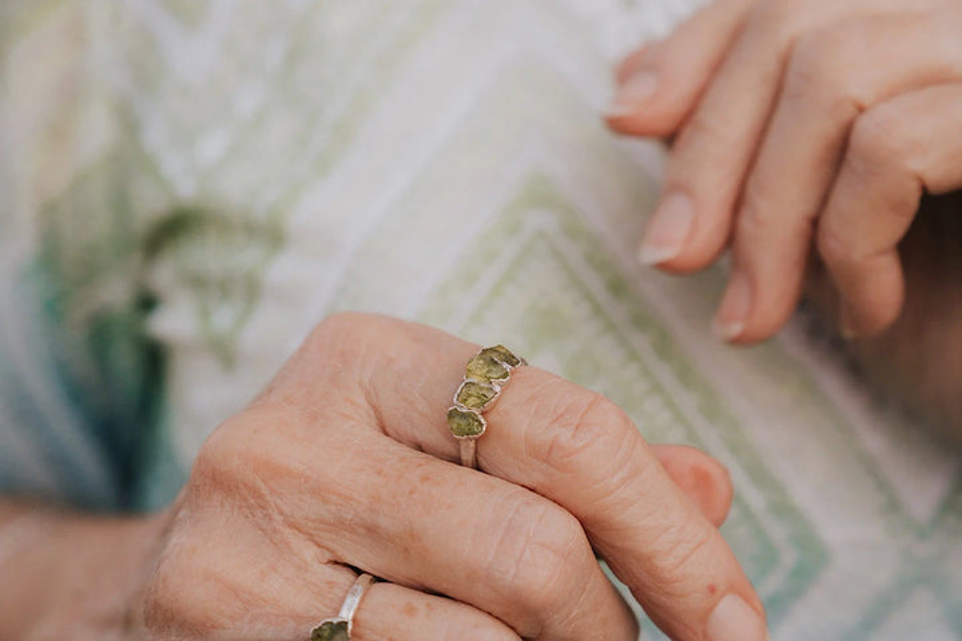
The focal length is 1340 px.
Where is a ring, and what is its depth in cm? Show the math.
Pixel: (478, 397)
Opposite edges: (461, 464), (500, 345)
Apparent size = sqrt((500 - 461)^2 + (464 - 345)^2) = 125 px
Real size ≈ 2.0 cm
Distance from the camera = focal length * real size / apparent size = 1340 * 2.0 / 125 = 21.4 cm
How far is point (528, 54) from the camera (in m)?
0.284
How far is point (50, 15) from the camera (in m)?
0.297
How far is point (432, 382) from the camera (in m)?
0.223
